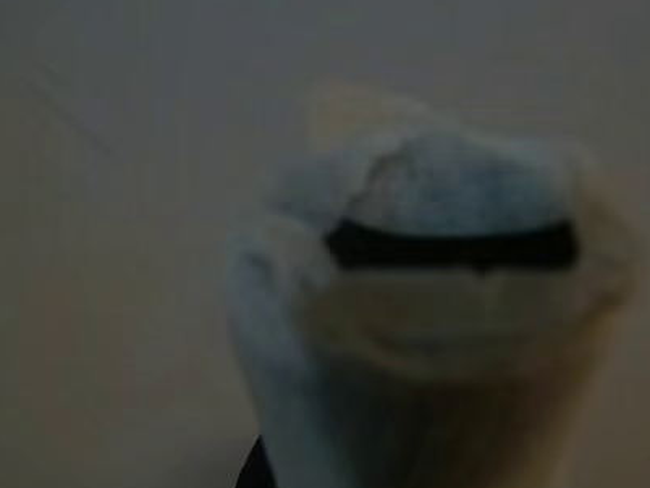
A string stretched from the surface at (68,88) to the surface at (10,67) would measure 1.0 in.
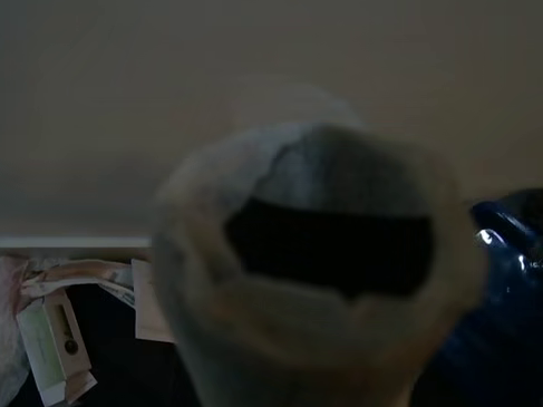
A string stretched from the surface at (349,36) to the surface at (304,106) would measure 3.8 in.
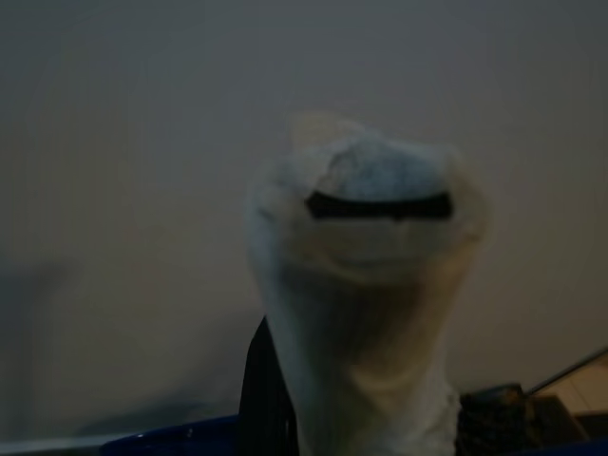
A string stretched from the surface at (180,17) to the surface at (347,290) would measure 11.2 in.
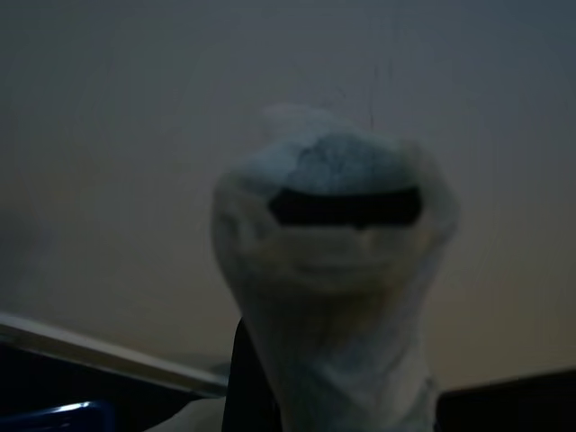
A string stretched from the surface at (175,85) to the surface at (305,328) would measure 10.5 in.
